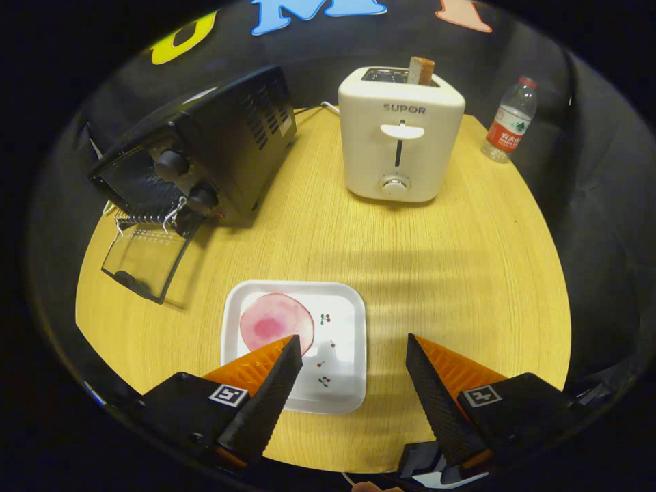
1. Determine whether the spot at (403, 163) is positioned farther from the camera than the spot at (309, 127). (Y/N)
N
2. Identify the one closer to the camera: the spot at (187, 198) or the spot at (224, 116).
That would be the spot at (224, 116).
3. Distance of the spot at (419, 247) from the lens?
0.23 m or so.
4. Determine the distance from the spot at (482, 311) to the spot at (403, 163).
0.19 m
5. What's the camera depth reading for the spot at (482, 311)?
I'd say 0.17 m.
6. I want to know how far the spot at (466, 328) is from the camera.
About 0.17 m.
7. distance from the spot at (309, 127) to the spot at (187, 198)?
Close to 0.33 m.
